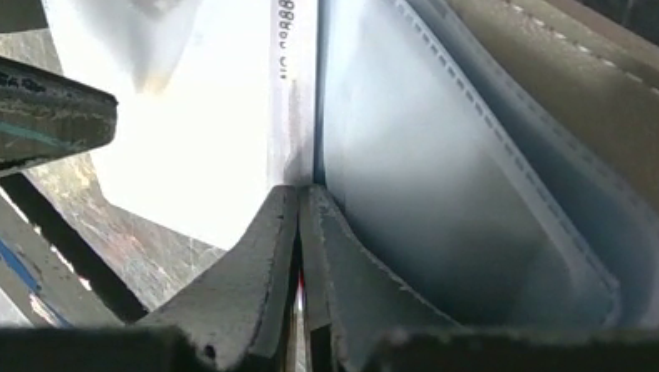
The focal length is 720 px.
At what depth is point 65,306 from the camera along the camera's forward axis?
0.347 metres

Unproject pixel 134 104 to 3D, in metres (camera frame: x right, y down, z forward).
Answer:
(-0.041, -0.017, 0.150)

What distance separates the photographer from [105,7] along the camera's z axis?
0.433 ft

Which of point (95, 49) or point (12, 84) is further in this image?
point (95, 49)

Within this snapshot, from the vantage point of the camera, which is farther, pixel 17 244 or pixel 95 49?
pixel 17 244

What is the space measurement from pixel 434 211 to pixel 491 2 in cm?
3.3

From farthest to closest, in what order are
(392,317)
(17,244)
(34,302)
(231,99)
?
(34,302), (17,244), (231,99), (392,317)

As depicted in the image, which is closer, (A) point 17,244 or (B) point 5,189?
(B) point 5,189

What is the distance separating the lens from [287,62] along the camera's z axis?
0.400ft

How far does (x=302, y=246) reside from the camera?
0.111 metres

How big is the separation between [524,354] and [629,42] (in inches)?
2.69

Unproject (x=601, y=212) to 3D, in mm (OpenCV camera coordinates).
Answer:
(36, 3, 98)

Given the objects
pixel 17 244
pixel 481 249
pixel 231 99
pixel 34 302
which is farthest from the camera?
pixel 34 302

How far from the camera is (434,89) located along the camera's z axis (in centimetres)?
10.4

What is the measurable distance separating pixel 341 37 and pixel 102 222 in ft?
0.561

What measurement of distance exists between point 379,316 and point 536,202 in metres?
0.032

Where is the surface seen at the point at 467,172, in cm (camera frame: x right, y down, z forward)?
(2.0, -0.2, 10.6)

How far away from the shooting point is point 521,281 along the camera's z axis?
0.344 ft

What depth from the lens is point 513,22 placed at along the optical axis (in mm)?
97

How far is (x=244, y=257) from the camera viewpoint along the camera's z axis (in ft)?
0.334

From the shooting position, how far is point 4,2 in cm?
13.7

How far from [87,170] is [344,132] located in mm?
142

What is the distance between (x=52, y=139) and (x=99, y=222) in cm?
13.7
